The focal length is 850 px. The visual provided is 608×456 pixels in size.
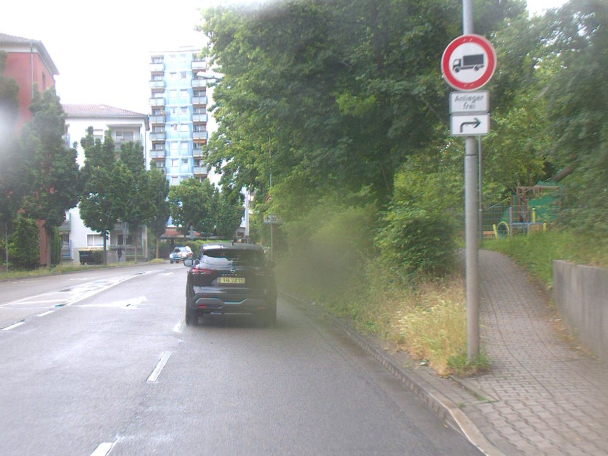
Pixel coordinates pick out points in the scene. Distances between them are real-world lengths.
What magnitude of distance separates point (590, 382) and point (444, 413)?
1.62 metres

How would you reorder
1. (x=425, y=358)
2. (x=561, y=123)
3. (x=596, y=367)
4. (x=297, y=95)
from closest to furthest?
(x=596, y=367) → (x=425, y=358) → (x=561, y=123) → (x=297, y=95)

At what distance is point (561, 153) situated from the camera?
11.9 meters

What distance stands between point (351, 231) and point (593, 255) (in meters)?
10.7

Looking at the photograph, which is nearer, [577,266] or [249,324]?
[577,266]

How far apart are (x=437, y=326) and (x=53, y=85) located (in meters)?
61.8

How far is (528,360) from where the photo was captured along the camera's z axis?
9619mm

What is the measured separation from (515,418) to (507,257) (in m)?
13.0

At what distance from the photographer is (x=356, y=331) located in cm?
1506

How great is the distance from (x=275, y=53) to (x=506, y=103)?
16.8ft

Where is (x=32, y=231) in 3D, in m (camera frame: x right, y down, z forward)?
(-18.34, 0.24, 56.66)

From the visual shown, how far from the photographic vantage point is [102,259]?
2972 inches

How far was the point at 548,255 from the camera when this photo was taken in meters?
16.0

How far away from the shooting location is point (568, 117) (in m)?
11.6

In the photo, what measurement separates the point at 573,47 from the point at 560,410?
245 inches

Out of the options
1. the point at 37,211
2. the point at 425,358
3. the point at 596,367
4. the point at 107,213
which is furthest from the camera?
the point at 107,213

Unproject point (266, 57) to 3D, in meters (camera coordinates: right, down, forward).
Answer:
(-0.98, -4.20, 21.94)

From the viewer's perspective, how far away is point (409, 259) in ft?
48.4

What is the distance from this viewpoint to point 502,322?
12402 mm

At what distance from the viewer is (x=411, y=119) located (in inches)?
708

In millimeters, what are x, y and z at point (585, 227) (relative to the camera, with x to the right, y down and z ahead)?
(3648, -7, 11105)

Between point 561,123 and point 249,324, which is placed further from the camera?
point 249,324

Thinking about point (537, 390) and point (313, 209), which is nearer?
point (537, 390)
